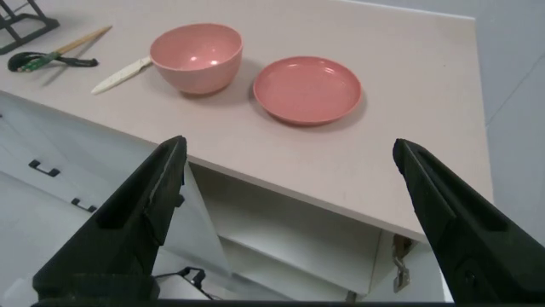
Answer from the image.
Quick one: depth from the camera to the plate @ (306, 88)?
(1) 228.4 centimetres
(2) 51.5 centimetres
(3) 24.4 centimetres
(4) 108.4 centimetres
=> 2
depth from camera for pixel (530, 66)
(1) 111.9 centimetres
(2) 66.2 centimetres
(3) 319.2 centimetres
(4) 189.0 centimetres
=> 2
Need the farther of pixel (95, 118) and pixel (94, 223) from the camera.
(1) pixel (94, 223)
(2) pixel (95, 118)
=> 2
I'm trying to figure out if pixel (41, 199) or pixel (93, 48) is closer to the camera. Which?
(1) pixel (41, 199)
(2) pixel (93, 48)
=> 2
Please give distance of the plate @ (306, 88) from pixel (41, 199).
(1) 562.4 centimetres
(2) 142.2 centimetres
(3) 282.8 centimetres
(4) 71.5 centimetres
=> 2
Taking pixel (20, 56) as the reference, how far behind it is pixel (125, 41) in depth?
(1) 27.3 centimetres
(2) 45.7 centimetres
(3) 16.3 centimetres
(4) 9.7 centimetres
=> 4
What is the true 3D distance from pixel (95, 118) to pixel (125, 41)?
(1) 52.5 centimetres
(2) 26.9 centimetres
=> 2
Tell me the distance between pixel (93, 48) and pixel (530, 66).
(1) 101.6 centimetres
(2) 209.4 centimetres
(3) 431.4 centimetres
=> 1
